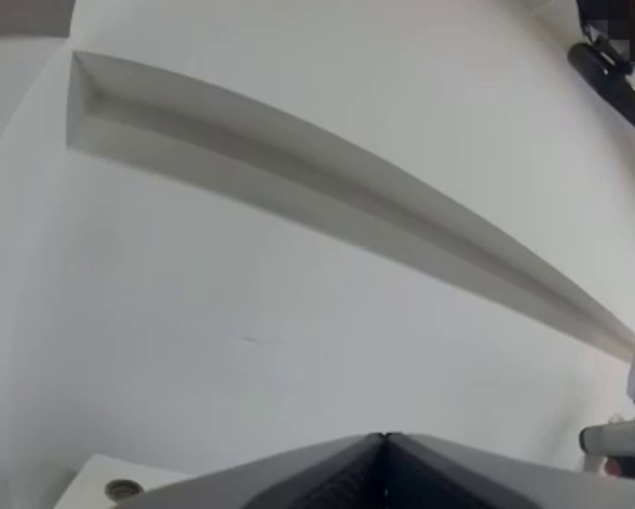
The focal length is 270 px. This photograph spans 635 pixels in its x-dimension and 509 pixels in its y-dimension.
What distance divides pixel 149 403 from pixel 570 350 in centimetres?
167.3

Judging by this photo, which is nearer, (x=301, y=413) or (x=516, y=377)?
(x=301, y=413)

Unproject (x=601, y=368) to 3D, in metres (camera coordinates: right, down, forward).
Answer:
(1.751, 0.661, 1.014)

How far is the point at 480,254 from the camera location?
815 millimetres

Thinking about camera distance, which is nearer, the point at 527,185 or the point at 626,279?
the point at 527,185

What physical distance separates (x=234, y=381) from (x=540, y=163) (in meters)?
1.163

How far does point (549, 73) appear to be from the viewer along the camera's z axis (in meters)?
0.946

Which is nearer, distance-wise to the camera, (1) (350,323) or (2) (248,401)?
(2) (248,401)

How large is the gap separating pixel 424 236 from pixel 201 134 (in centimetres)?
63.6

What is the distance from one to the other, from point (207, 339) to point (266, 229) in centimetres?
27.5

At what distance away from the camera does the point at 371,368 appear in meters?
0.650

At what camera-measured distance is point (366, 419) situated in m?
0.620

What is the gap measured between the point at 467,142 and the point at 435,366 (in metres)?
0.654

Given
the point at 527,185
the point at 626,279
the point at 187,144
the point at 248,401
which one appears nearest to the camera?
the point at 248,401

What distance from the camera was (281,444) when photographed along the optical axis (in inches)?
22.04

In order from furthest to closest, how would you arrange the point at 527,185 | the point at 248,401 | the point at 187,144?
the point at 527,185 > the point at 187,144 > the point at 248,401

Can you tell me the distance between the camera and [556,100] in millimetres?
915

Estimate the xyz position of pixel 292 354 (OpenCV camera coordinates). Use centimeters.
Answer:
(-6.4, 22.6, 60.9)

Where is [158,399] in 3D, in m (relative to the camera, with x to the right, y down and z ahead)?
(-0.357, 0.289, 0.521)

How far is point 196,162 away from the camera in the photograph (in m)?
0.631

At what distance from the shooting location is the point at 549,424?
812mm

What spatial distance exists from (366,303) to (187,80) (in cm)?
62.6

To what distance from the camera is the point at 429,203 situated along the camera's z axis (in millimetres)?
676
